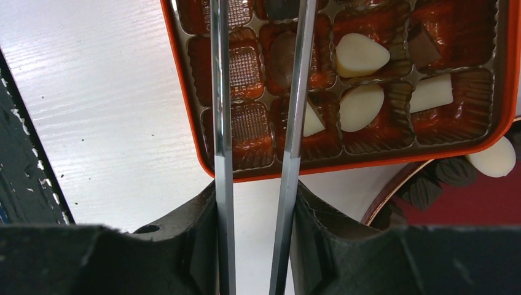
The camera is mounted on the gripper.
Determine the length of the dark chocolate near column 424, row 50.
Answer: About 24 millimetres.
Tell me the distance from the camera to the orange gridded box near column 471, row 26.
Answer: About 149 millimetres.
